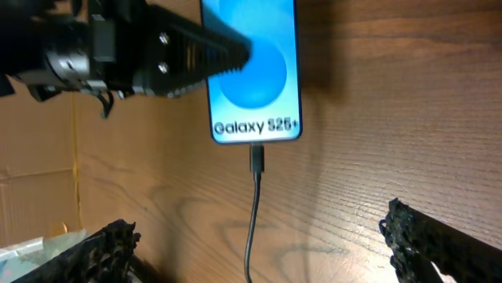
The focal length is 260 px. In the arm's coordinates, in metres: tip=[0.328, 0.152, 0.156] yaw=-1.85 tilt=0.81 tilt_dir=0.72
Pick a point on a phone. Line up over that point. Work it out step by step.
Phone: pixel (253, 94)
Where the gripper would land: (376, 178)
Gap right in the image ≈ -0.071 m
Gap up in the image ≈ 0.069 m
Image right, in the arm's axes = (cos(yaw), sin(yaw)) = (cos(-1.85), sin(-1.85)) = (-0.276, -0.961)
Image up, in the arm's axes = (-sin(yaw), cos(yaw)) = (0.961, -0.276)
Move = gap right × image right + gap up × image up = -0.071 × (-0.276, -0.961) + 0.069 × (0.961, -0.276) = (0.086, 0.049) m
Target = tip + move = (0.328, 0.152) + (0.086, 0.049) = (0.414, 0.201) m
Length of the move = √(0.086² + 0.049²) = 0.099 m
Lined up before the move (within 0.02 m)? 0.099 ≥ 0.02, so no
